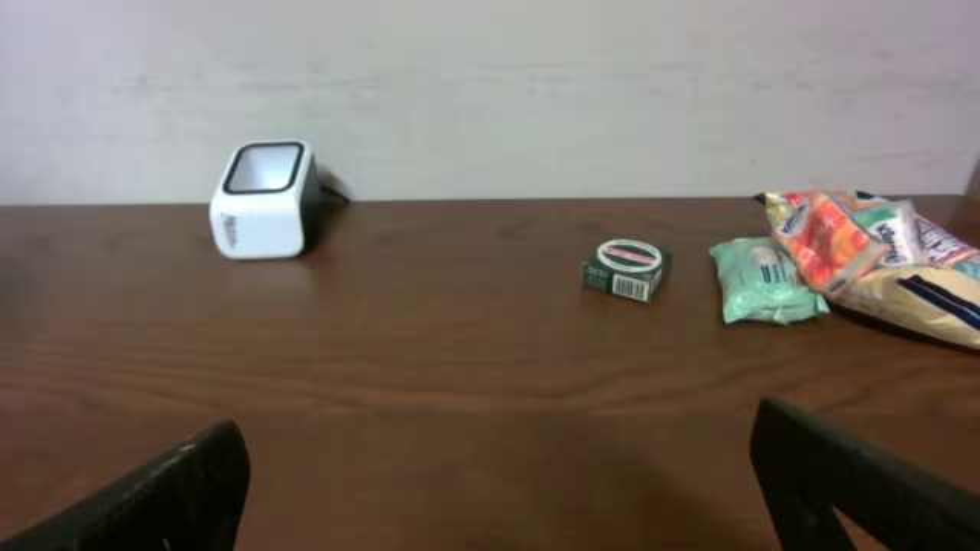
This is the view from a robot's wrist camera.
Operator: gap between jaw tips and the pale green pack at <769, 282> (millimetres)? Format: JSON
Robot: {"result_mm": 368}
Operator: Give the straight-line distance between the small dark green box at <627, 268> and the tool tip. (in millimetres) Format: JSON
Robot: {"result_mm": 357}
